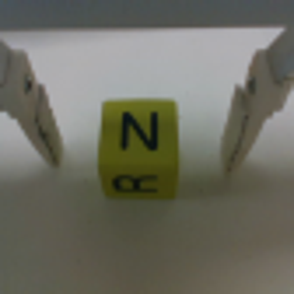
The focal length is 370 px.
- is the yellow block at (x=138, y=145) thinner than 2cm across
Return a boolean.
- False
